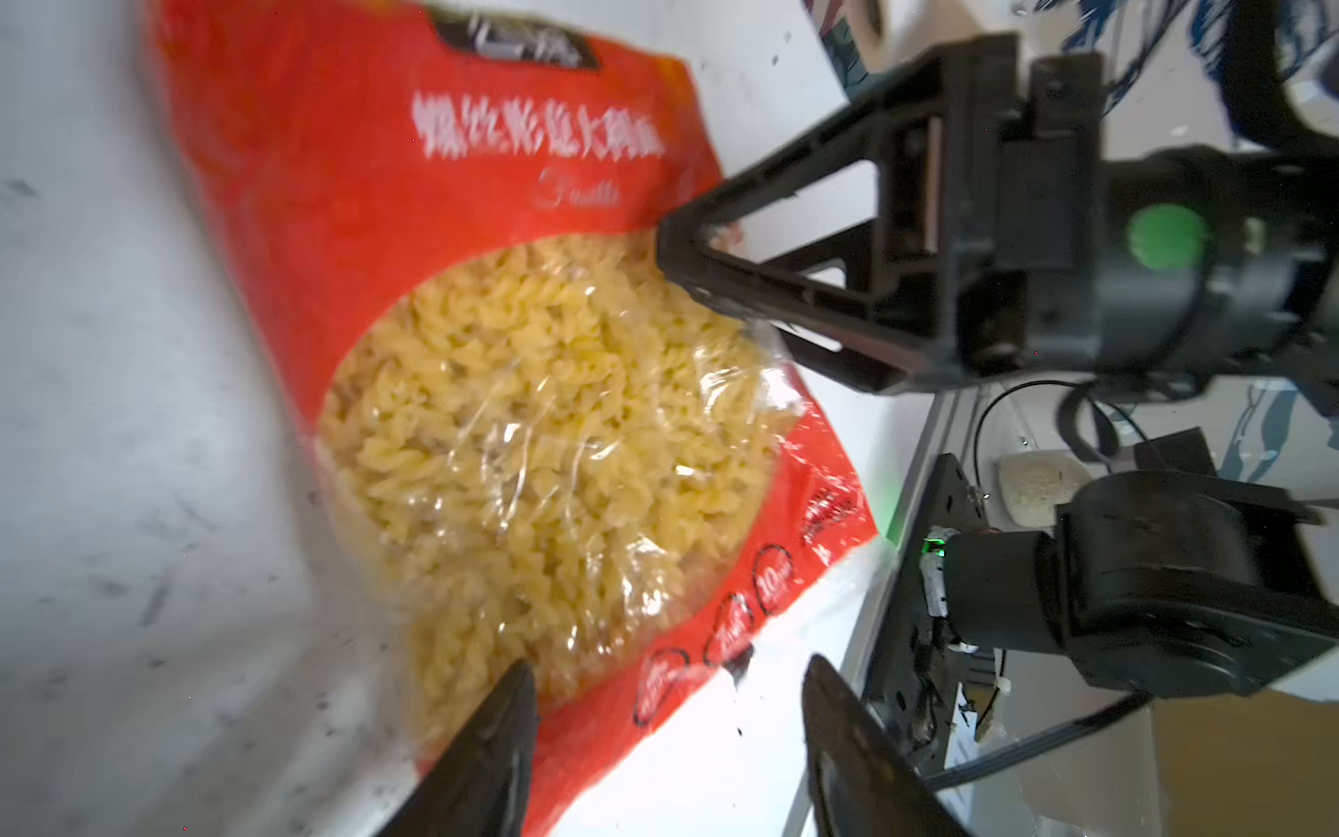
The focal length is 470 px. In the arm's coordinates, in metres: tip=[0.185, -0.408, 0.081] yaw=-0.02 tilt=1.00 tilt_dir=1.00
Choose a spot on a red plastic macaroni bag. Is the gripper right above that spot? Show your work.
Red plastic macaroni bag: pixel (593, 489)
Going straight down, the gripper lands at: (569, 659)
Error right in the image ≈ 0.001 m
Error up in the image ≈ 0.040 m
Image right, in the arm's axes = (cos(yaw), sin(yaw)) = (cos(-0.02), sin(-0.02)) = (1.000, -0.020)
Image up, in the arm's axes = (-sin(yaw), cos(yaw)) = (0.020, 1.000)
Move = error right × image right + error up × image up = 0.001 × (1.000, -0.020) + 0.040 × (0.020, 1.000) = (0.002, 0.040) m
Goal = tip + move = (0.185, -0.408) + (0.002, 0.040) = (0.187, -0.368) m
Distance to move = √(0.002² + 0.040²) = 0.040 m
Lined up (within 0.02 m)? 0.040 ≥ 0.02, so no
